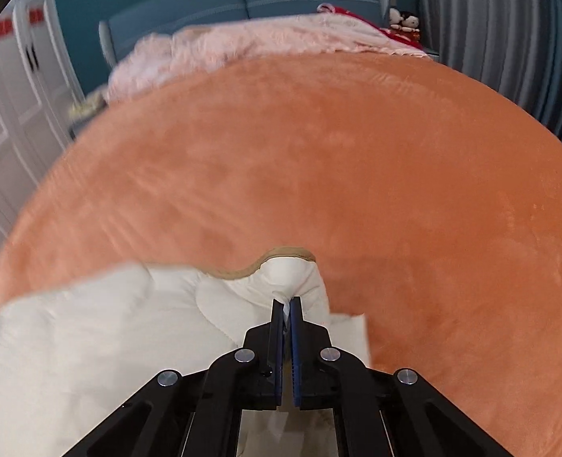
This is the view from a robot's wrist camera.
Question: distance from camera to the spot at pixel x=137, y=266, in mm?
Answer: About 207mm from the camera.

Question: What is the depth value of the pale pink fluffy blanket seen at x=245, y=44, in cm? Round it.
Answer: 90cm or so.

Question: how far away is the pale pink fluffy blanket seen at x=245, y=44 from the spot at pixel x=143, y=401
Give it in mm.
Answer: approx 1242mm

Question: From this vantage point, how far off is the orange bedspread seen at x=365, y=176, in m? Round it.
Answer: Its depth is about 0.27m.

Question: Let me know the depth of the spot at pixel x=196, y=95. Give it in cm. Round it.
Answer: The spot at pixel x=196, y=95 sits about 62cm away.

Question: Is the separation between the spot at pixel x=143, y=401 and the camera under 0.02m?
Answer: no

